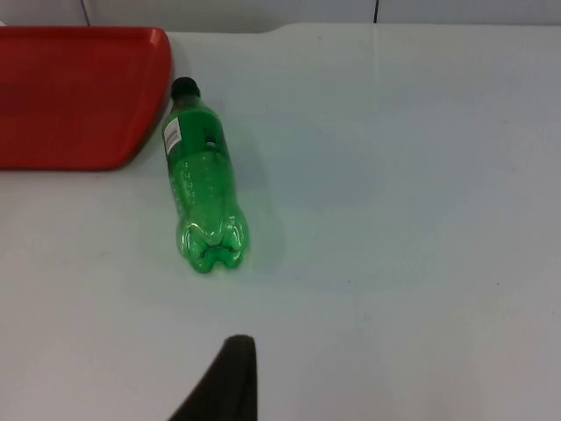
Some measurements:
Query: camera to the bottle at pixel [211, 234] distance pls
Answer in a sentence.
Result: The camera is 44.7 centimeters from the bottle at pixel [211, 234].
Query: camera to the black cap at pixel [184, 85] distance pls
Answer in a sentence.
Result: The camera is 58.0 centimeters from the black cap at pixel [184, 85].
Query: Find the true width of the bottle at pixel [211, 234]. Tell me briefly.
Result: 5.7 centimeters
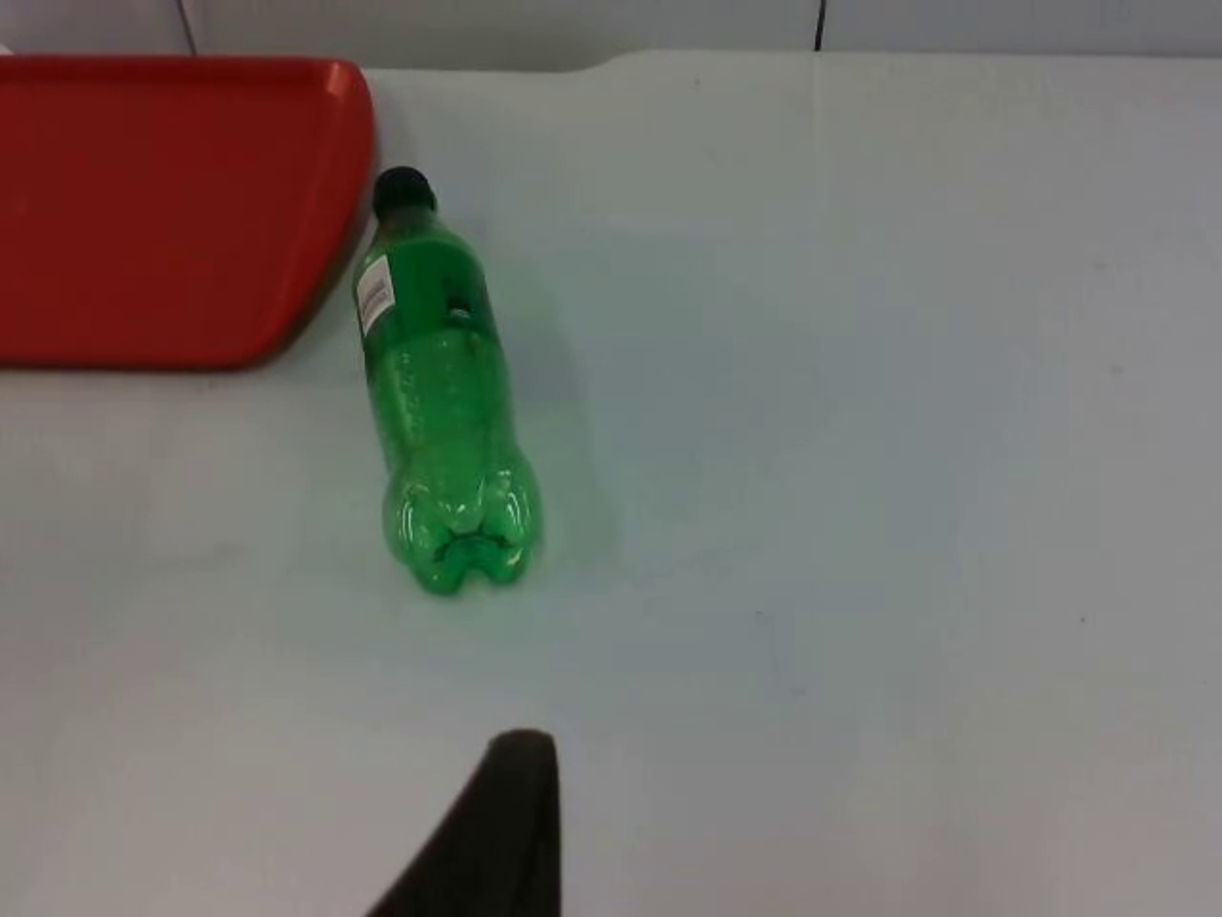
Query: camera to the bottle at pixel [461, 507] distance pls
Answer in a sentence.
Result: The camera is 44.7 centimeters from the bottle at pixel [461, 507].
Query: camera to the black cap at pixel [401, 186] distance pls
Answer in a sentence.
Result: The camera is 58.0 centimeters from the black cap at pixel [401, 186].
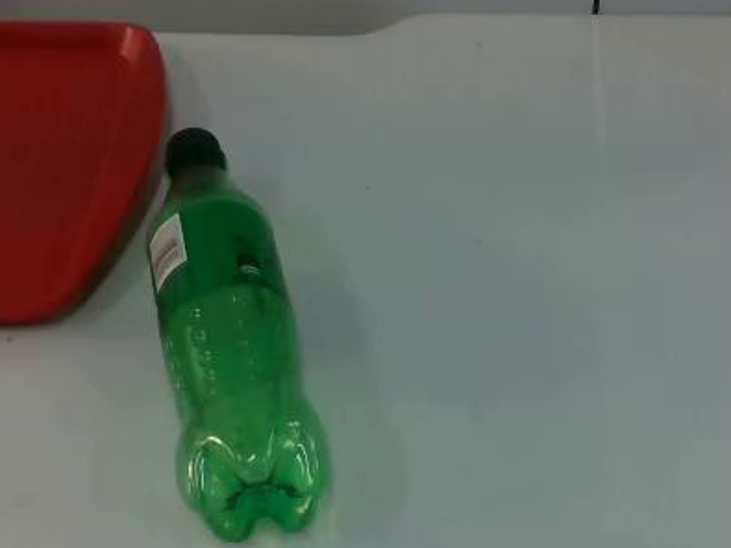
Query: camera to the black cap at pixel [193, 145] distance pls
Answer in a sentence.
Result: The camera is 58.1 centimeters from the black cap at pixel [193, 145].
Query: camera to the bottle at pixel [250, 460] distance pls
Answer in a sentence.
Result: The camera is 44.8 centimeters from the bottle at pixel [250, 460].
